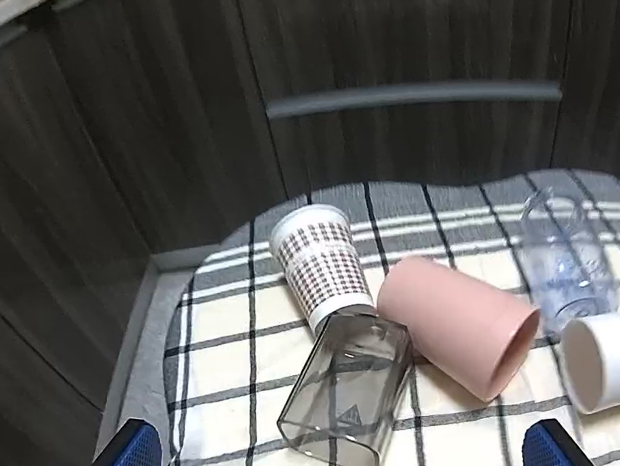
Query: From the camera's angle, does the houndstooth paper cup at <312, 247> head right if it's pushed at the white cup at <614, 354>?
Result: yes
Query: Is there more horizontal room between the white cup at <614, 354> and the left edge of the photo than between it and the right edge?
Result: yes
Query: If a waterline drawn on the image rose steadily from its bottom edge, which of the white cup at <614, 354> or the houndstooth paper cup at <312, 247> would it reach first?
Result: the white cup
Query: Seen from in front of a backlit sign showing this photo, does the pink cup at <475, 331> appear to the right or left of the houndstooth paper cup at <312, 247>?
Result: right
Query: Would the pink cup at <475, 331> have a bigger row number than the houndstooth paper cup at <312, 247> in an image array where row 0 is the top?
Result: yes
